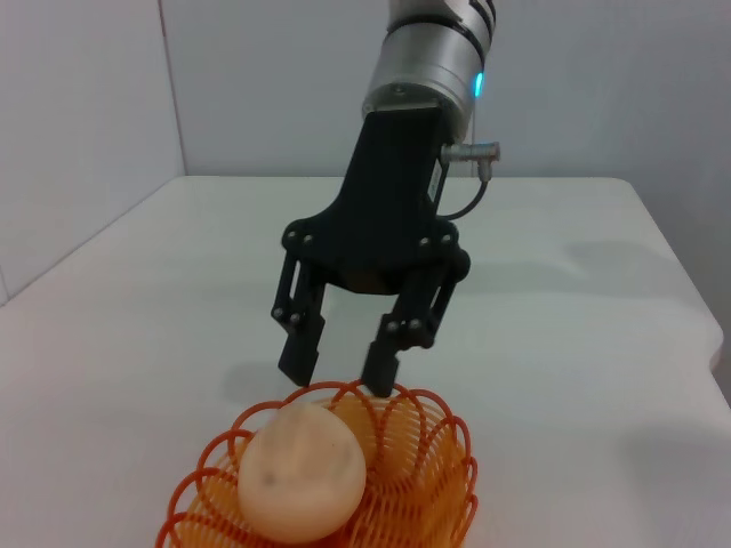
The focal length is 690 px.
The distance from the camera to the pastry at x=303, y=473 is 325 mm.
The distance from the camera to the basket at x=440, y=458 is 374 mm.
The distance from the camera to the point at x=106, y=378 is 500 mm.
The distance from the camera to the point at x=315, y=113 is 894 mm.
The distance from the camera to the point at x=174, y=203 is 847 mm.
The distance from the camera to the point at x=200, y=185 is 913 mm.
